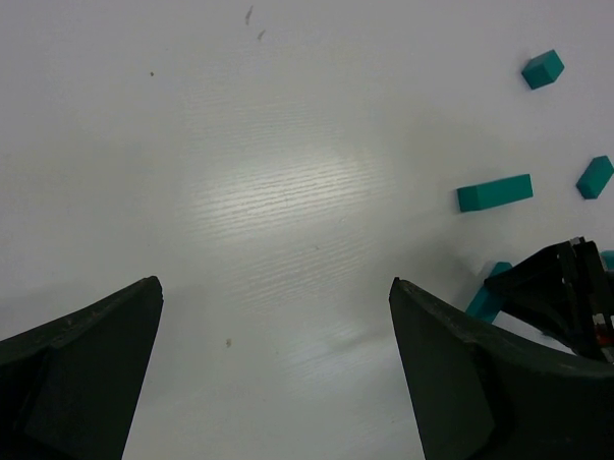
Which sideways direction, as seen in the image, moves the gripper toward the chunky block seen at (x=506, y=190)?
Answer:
right
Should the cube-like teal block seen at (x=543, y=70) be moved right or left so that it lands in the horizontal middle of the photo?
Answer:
left
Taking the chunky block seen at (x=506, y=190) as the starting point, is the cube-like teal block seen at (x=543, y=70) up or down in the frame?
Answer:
up
